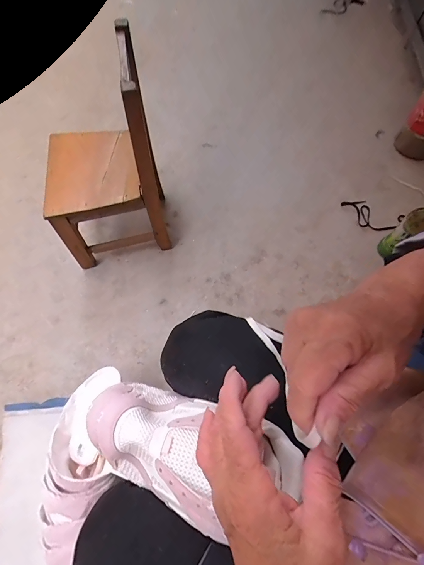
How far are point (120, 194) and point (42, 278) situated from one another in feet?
1.334

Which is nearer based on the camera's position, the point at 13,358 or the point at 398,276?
the point at 398,276

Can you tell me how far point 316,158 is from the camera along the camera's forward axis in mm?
1081

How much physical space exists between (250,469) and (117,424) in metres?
0.193

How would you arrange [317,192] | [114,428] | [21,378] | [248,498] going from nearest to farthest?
[248,498], [114,428], [21,378], [317,192]

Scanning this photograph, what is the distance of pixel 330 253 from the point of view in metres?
0.917

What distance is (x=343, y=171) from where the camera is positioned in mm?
1095

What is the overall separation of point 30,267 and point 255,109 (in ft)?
3.394

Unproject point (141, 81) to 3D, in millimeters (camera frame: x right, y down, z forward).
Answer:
(-295, -846, 1241)

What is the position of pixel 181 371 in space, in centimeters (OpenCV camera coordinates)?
(-3.7, 11.0, 36.3)

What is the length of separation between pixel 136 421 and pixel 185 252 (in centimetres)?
64.8

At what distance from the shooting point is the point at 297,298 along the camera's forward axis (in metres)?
0.858

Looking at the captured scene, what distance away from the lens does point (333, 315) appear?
16.7 cm

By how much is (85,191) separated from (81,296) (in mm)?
322

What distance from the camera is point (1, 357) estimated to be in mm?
781

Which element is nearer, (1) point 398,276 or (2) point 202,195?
(1) point 398,276

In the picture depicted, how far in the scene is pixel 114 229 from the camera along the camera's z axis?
3.116 feet

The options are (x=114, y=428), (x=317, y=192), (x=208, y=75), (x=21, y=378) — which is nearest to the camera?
(x=114, y=428)

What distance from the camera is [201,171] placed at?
102.1 cm

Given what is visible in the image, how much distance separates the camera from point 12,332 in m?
0.814

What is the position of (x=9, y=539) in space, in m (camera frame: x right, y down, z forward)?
(-0.416, 0.529, 0.605)

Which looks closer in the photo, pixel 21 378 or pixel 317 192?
pixel 21 378

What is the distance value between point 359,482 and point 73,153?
79.9cm
